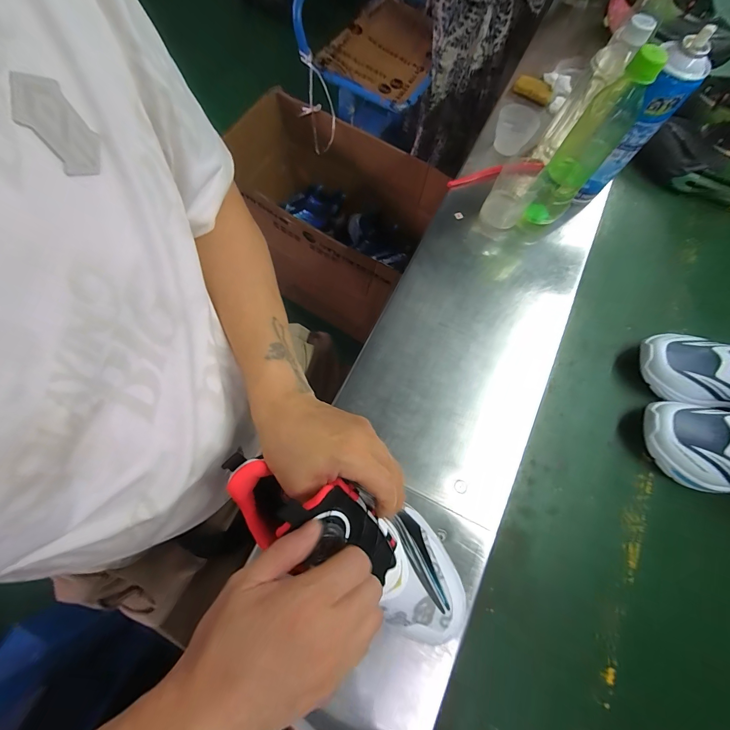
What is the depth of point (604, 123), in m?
0.40
